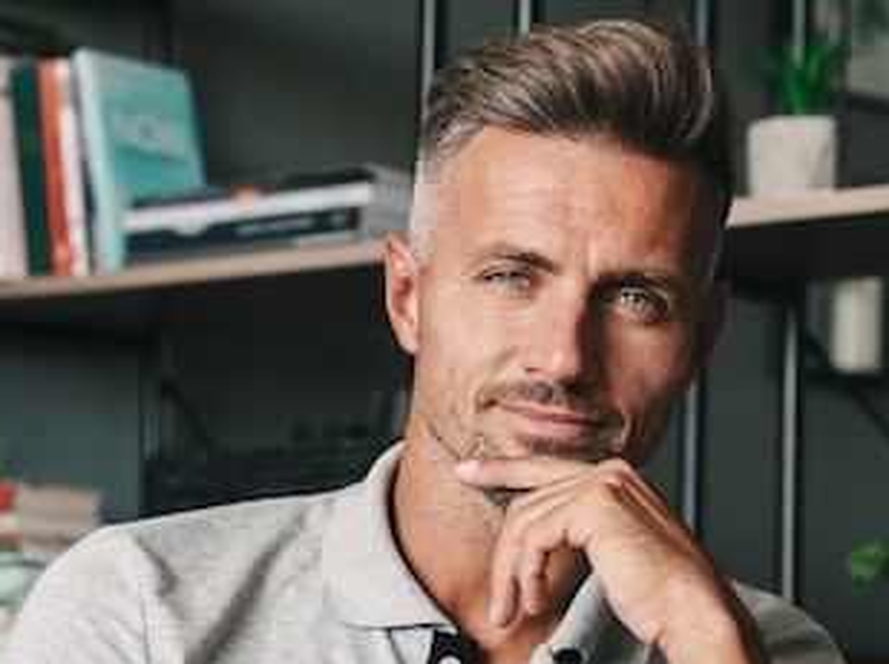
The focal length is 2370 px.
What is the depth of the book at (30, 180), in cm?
303.1
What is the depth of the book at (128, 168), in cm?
302.9
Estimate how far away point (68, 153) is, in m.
3.02
